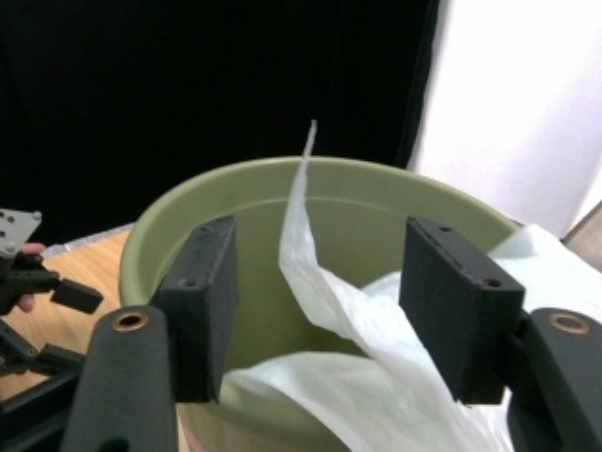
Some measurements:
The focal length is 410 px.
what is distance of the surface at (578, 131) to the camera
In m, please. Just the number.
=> 1.55
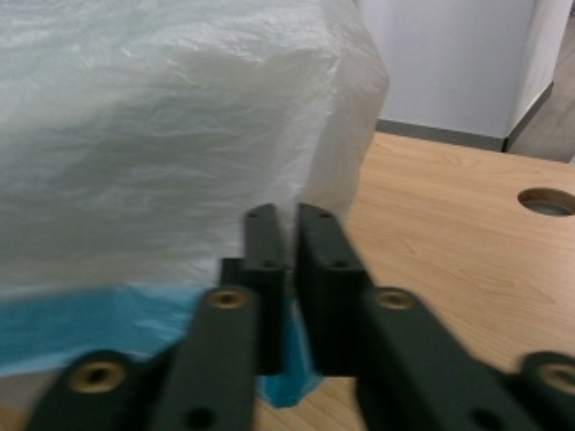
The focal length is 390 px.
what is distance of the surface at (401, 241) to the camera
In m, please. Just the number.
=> 0.35
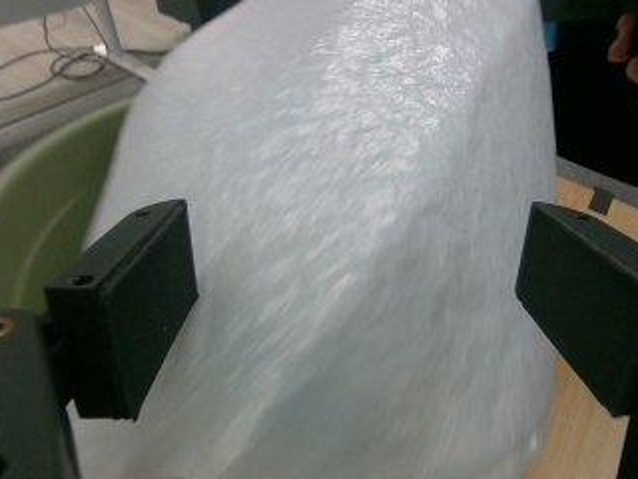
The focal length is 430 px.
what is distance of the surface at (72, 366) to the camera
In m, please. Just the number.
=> 0.07
